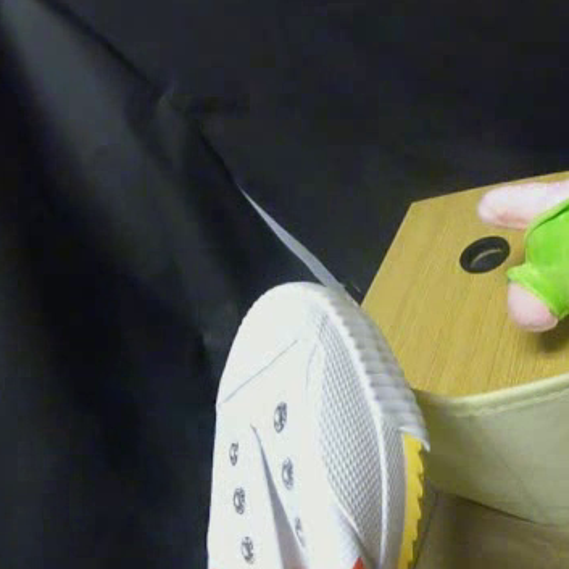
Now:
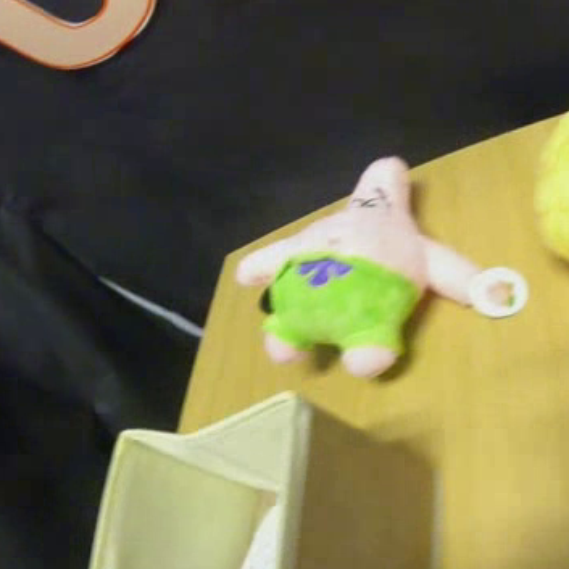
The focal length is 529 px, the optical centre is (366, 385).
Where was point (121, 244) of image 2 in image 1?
[286, 168]
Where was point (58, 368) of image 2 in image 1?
[174, 285]
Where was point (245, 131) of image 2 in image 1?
[481, 69]
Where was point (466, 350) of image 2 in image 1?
out of view
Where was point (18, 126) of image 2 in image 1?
[211, 9]
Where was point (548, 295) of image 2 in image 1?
out of view
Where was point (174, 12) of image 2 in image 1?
out of view
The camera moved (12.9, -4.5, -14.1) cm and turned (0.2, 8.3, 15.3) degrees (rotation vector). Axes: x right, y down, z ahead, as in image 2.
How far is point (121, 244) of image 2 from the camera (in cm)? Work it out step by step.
In image 1: (286, 168)
Lens distortion: too large to triangulate
Depth ≈ 102.5 cm
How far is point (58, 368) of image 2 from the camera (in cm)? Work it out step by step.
In image 1: (174, 285)
Lens distortion: too large to triangulate
Depth ≈ 95.6 cm
